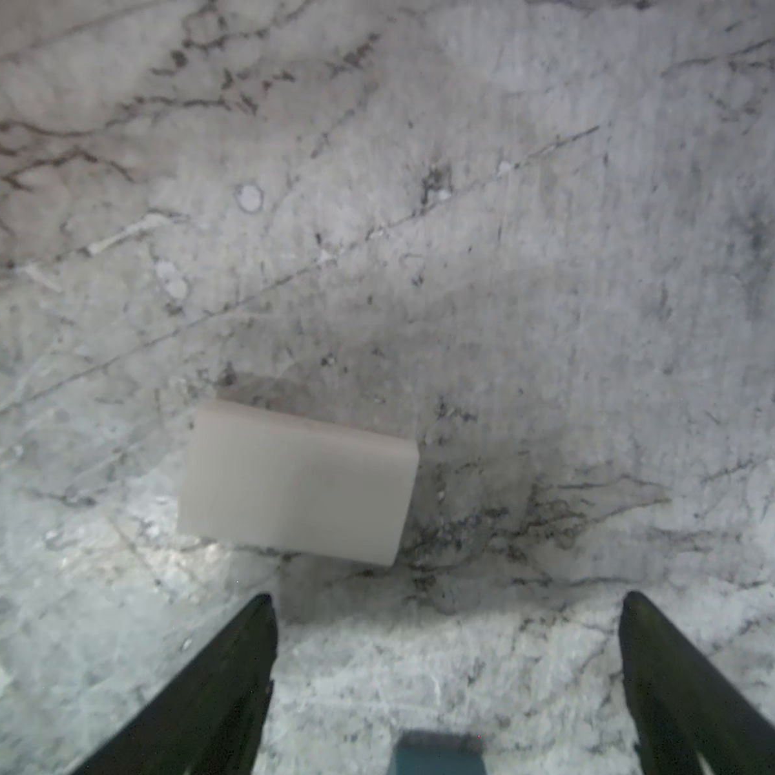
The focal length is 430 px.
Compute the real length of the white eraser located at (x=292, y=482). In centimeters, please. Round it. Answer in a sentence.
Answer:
A ruler laid along the white eraser located at (x=292, y=482) would read about 4 cm.
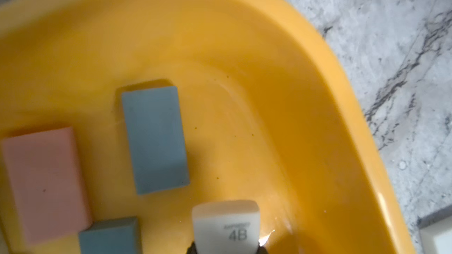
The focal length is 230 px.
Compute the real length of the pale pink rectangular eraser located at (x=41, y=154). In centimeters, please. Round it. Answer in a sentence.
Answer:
A ruler laid along the pale pink rectangular eraser located at (x=41, y=154) would read about 4 cm.
